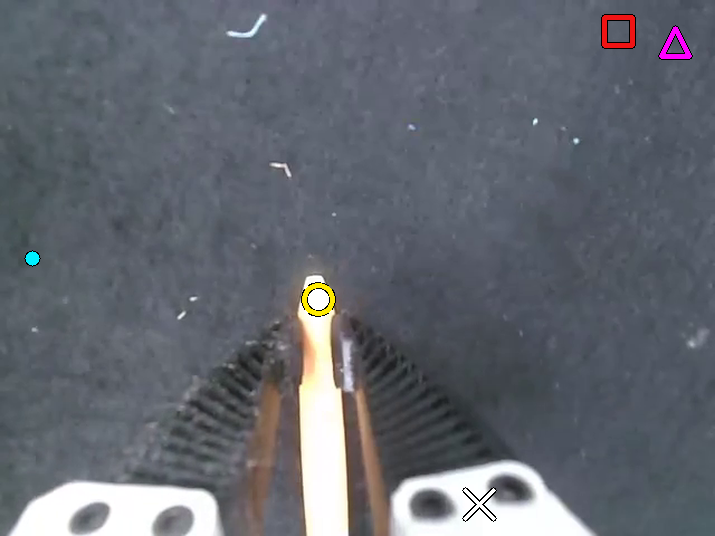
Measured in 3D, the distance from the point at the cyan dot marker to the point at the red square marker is 137 millimetres.
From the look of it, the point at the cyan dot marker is 115 millimetres from the camera.
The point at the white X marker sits 74 millimetres from the camera.
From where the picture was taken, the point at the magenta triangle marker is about 109 millimetres away.
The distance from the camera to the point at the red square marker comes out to 108 millimetres.
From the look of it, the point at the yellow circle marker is 121 millimetres from the camera.
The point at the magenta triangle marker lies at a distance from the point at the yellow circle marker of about 97 millimetres.
